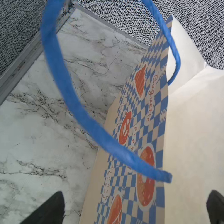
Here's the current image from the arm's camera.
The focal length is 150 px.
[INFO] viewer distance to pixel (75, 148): 35.1 centimetres
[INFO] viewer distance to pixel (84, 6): 55.3 centimetres
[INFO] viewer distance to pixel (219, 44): 49.2 centimetres
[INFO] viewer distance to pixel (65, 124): 36.5 centimetres
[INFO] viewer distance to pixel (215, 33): 47.2 centimetres
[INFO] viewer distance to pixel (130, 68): 48.4 centimetres
